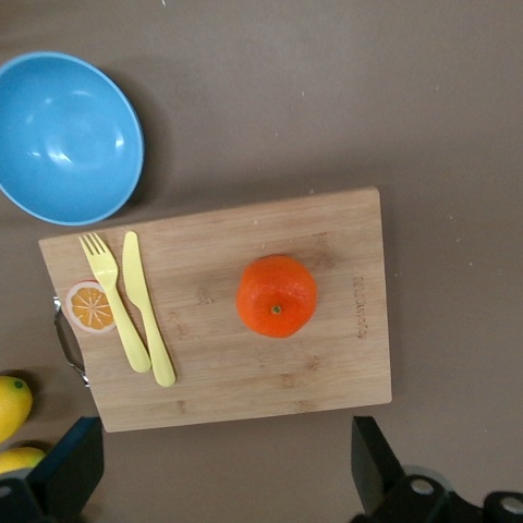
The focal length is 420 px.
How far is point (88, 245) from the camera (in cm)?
40.7
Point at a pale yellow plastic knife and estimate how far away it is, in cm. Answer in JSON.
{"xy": [134, 275], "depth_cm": 41.9}
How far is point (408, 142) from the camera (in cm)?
38.2
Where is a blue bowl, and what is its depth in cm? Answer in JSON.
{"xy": [59, 133], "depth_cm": 37.6}
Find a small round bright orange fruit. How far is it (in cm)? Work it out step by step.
Location: (277, 293)
Endpoints: (276, 255), (276, 337)
Span in the image = 337 - 255 = 82 px
Real span: about 7.3 cm
Distance = focal length * real span / span in the image = 420 * 7.3 / 82 = 37.4 cm
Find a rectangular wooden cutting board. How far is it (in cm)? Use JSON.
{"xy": [238, 373], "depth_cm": 45.7}
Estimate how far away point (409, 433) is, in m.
0.49
